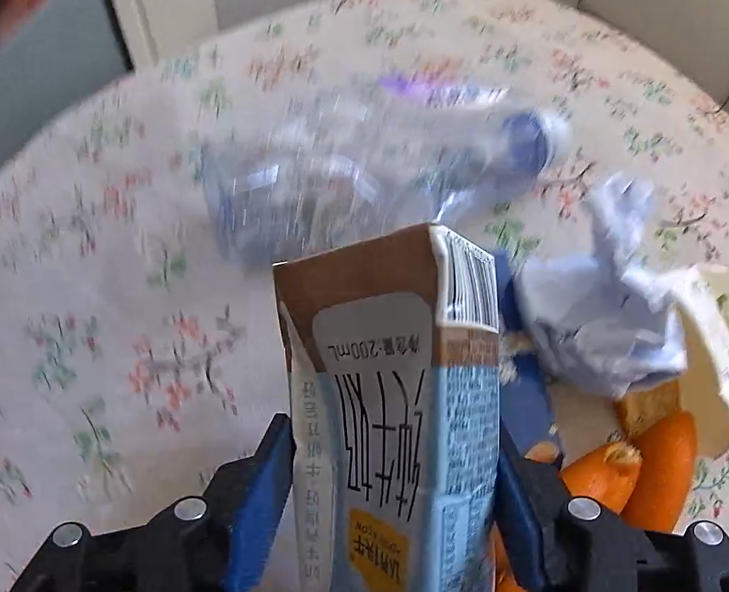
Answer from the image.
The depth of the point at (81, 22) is 24.0 centimeters.
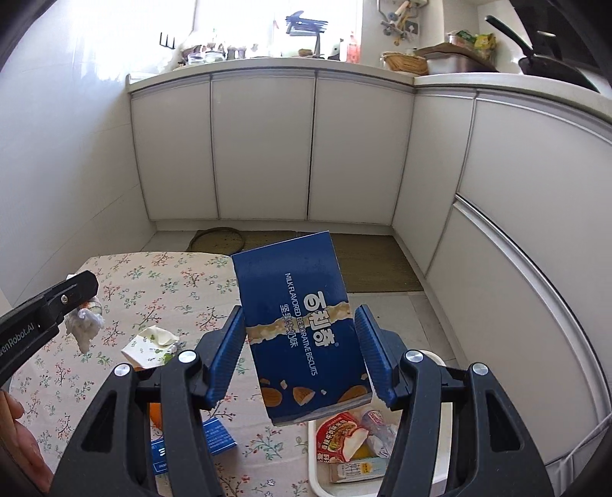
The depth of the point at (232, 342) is 8.9 centimeters.
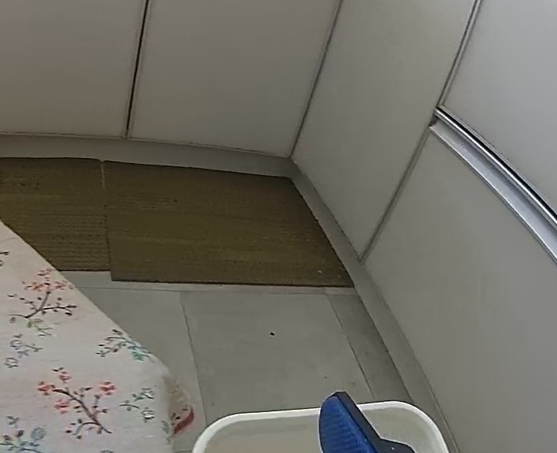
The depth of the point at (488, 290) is 57.1 centimeters.
